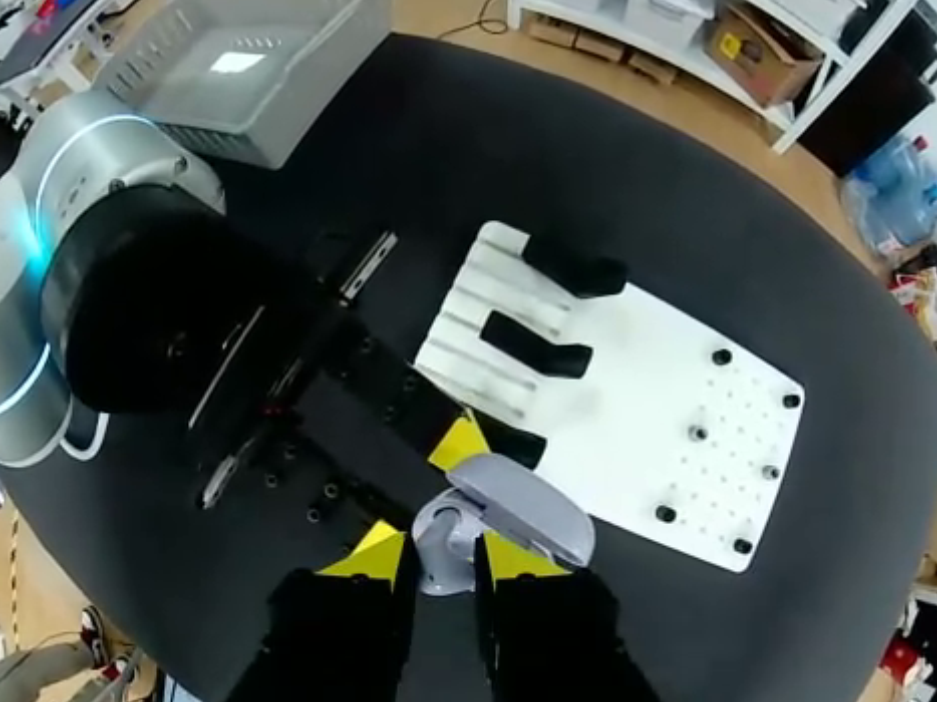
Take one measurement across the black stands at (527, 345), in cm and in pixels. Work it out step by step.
True size ~ 6.6 cm
Edges: (482, 327), (585, 368)
Size in the image = sqrt((585 - 482)**2 + (368 - 327)**2) = 111 px
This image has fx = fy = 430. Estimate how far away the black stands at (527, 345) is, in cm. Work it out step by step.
Depth = focal length * true size / size in the image = 430 * 6.6 / 111 = 25.6 cm
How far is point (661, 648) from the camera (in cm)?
25.2
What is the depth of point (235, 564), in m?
0.269
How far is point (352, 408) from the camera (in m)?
0.281
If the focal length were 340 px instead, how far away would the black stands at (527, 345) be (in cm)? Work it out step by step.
Depth = focal length * true size / size in the image = 340 * 6.6 / 111 = 20.2 cm
